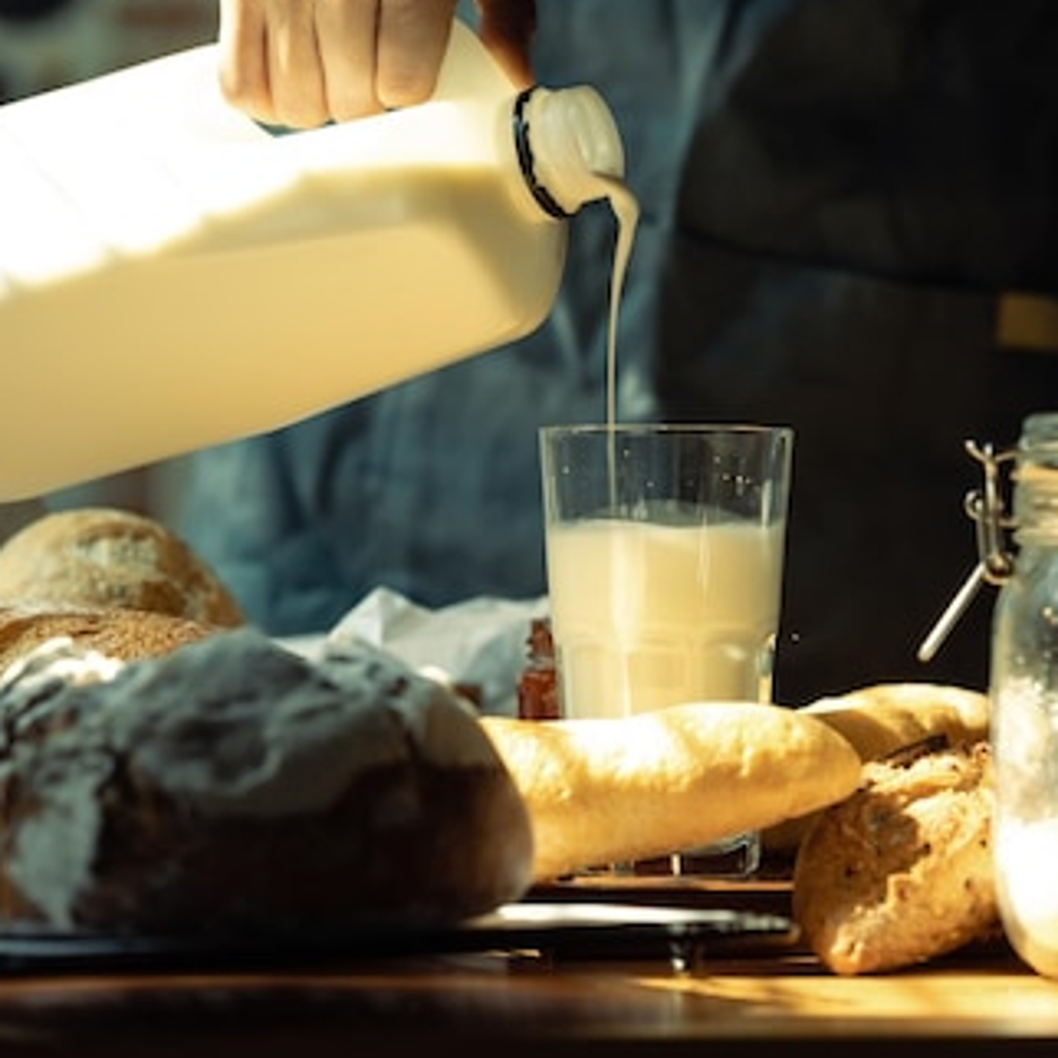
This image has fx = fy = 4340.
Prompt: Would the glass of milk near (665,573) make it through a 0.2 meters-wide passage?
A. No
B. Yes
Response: B. Yes

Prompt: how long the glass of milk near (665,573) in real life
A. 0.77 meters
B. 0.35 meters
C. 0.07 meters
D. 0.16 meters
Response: D. 0.16 meters

